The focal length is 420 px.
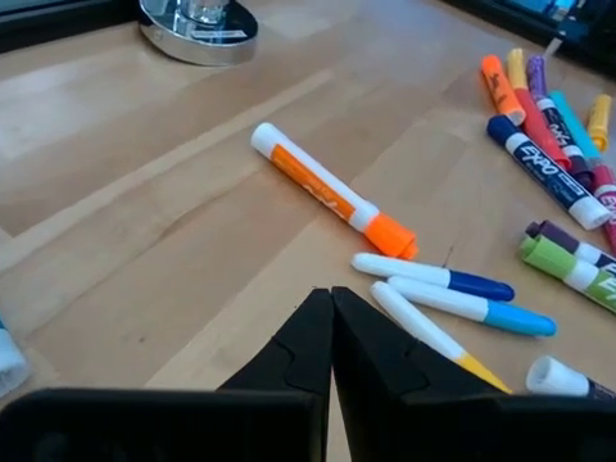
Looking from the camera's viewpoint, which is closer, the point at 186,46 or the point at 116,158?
the point at 116,158

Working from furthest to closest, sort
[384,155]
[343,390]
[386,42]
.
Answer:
[386,42]
[384,155]
[343,390]

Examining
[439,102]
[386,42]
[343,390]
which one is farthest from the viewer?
[386,42]

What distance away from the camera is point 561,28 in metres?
0.632

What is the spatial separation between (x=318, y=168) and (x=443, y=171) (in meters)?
0.122

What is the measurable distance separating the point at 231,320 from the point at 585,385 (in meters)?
0.165

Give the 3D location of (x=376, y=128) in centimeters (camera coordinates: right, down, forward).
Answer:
(5.6, -8.4, 34.8)

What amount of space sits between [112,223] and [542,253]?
25.3 centimetres

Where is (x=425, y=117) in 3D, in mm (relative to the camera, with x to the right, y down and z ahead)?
(106, -103, 386)

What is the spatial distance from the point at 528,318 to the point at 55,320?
23.1cm

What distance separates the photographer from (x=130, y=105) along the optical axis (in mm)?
281

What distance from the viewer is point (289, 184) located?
0.884ft

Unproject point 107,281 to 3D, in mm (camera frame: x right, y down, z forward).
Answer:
(-93, 23, 186)

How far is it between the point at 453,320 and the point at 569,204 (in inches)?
6.57

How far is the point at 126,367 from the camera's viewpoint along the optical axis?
6.39 inches

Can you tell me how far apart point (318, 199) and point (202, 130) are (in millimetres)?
97

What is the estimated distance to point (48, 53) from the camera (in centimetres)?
29.8

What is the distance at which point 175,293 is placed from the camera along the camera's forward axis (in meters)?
0.192

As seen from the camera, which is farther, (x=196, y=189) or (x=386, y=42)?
(x=386, y=42)

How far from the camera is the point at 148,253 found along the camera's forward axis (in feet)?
0.665

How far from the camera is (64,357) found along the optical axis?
0.158m

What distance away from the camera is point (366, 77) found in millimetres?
412

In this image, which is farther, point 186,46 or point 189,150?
point 186,46
